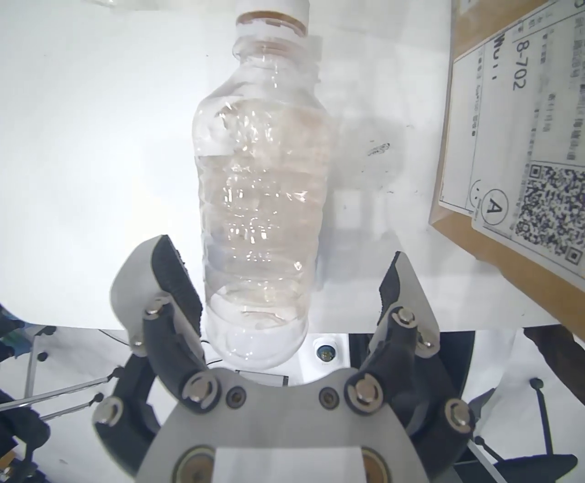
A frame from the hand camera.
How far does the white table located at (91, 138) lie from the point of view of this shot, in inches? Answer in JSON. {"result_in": 5.6}
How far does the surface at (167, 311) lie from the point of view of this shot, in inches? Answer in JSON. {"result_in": 3.2}
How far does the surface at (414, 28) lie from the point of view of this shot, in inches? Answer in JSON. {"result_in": 4.1}
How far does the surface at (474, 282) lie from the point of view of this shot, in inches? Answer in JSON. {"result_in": 6.3}
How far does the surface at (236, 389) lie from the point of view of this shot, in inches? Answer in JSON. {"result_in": 2.4}
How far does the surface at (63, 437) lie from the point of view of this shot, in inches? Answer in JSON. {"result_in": 71.3}
